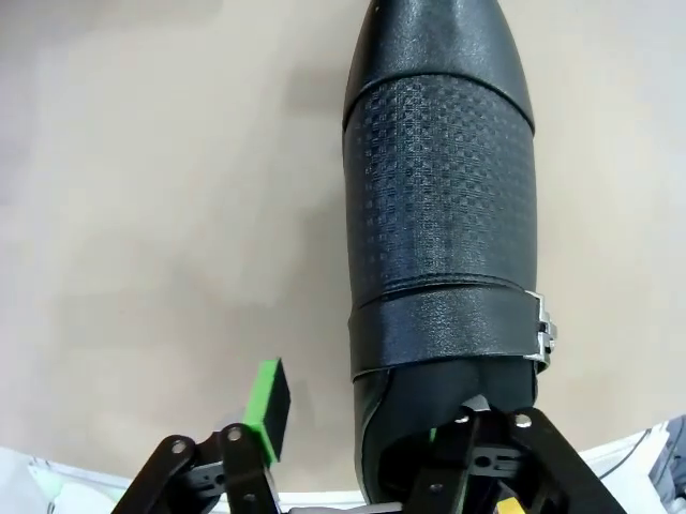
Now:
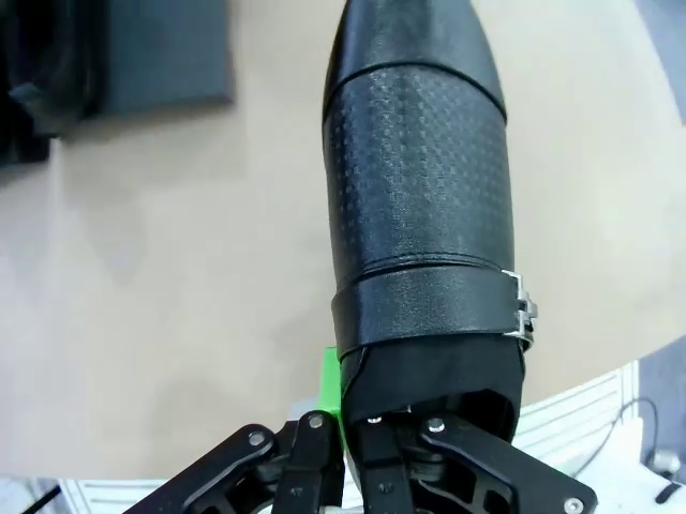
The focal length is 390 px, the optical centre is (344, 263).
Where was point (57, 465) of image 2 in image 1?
out of view
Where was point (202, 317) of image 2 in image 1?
[123, 278]
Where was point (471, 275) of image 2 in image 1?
moved
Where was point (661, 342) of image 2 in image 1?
out of view
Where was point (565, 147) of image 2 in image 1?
out of view
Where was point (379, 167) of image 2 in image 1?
moved
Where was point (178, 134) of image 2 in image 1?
out of view
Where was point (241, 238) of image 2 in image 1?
[197, 138]
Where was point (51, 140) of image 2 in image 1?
out of view
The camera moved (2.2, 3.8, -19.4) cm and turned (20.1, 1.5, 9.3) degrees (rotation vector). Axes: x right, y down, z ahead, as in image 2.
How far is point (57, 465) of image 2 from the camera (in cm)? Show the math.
Same point in image 1: out of view, so can't triangulate
Estimated depth ≈ 33.7 cm
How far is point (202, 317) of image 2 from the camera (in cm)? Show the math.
Same point in image 1: (123, 278)
Lens distortion: too large to triangulate
Estimated depth ≈ 36.3 cm
